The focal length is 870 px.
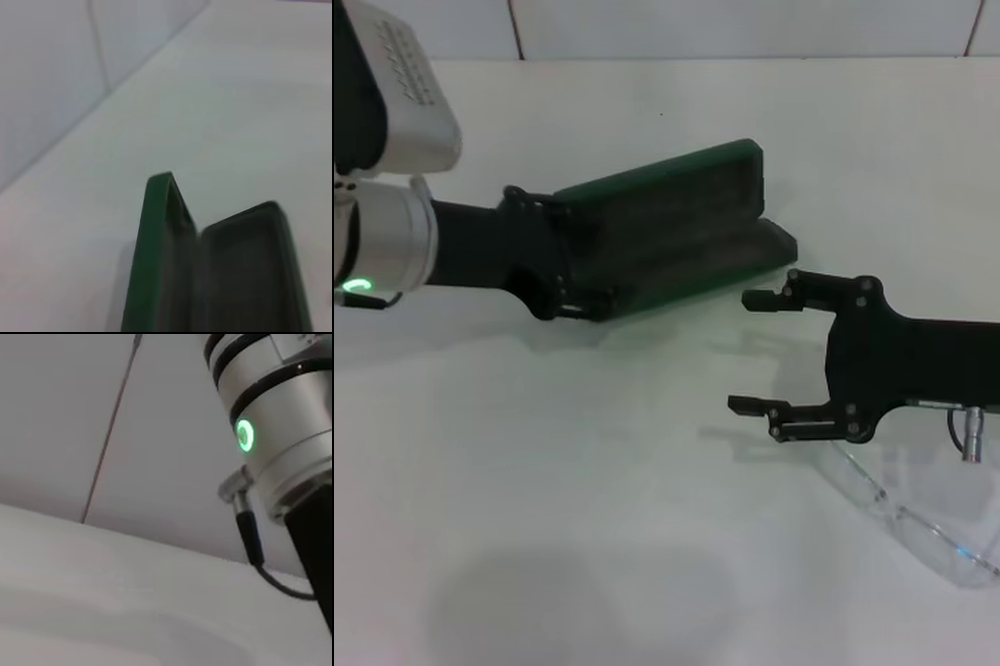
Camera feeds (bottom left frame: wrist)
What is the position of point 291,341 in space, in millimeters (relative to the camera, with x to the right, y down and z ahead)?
(51, -64, 349)

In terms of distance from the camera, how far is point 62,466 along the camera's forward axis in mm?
740

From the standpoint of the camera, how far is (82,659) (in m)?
0.50

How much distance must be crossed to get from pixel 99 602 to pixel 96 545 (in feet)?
0.37

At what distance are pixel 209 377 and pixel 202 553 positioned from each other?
0.506 feet

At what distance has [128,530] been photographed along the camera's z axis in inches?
30.20

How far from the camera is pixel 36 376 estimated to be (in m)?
0.71

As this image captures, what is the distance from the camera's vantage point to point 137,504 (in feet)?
2.50

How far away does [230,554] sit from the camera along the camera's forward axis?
78.9 centimetres

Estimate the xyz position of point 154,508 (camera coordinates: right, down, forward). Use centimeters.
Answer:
(-1.0, 0.8, 76.4)

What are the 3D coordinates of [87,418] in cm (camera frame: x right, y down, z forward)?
(-6.7, -6.9, 72.8)

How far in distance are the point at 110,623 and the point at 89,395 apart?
23.2cm

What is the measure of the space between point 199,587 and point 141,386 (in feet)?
0.58

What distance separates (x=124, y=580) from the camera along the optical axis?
0.64 m

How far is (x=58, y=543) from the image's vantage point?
2.211 feet

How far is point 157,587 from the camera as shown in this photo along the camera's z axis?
2.140 ft

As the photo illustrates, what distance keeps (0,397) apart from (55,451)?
6.4 centimetres
